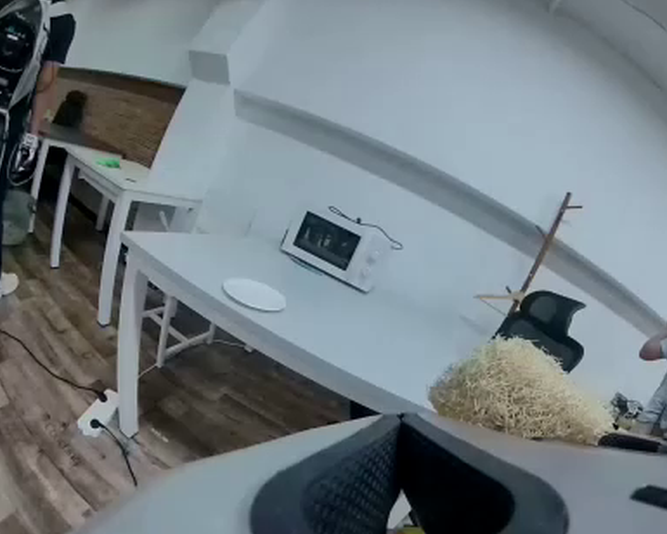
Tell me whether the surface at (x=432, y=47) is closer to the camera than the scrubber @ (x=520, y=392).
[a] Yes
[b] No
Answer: [b] No
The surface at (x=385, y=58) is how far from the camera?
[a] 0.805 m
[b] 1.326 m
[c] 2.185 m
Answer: [b] 1.326 m
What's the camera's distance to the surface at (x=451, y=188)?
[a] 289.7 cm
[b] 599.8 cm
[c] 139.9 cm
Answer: [c] 139.9 cm
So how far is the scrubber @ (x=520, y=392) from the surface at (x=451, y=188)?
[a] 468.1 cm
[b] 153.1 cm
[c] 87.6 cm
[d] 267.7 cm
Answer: [b] 153.1 cm
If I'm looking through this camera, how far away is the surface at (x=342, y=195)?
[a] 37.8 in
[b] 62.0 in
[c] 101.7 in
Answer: [b] 62.0 in
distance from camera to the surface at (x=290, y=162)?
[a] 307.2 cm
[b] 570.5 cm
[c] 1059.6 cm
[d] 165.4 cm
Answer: [d] 165.4 cm
